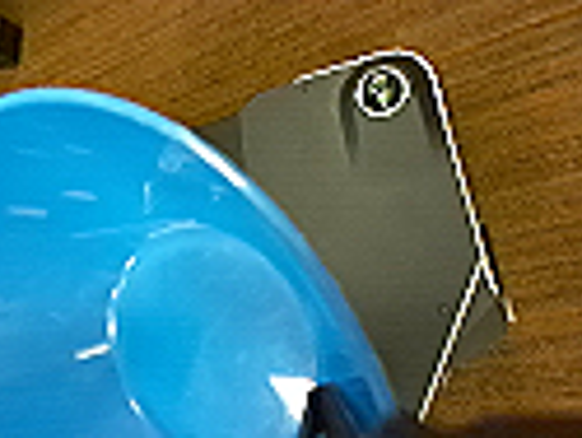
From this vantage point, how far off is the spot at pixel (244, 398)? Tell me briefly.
About 0.17 m from the camera.
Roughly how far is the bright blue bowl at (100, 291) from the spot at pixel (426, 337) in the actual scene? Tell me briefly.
roughly 0.31 m
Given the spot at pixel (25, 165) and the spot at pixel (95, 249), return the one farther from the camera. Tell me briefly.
It's the spot at pixel (95, 249).
